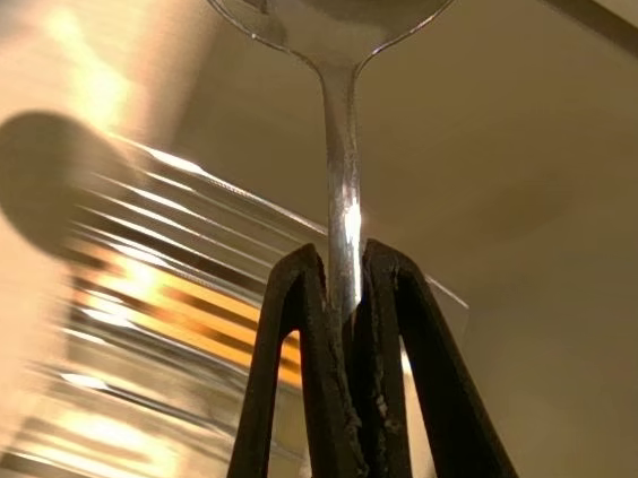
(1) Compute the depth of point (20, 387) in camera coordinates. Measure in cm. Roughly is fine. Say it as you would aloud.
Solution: Twenty-two centimetres.
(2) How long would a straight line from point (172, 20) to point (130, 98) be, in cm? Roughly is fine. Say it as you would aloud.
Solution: Four centimetres.
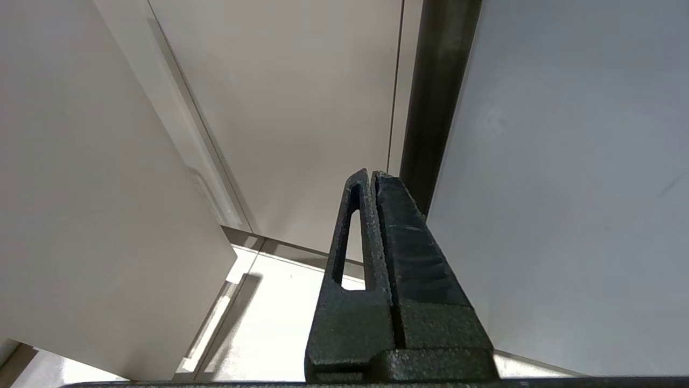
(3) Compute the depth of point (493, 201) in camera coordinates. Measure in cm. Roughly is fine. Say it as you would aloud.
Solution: Thirty-nine centimetres.
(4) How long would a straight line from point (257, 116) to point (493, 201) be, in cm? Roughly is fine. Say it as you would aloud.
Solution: Thirty-five centimetres.
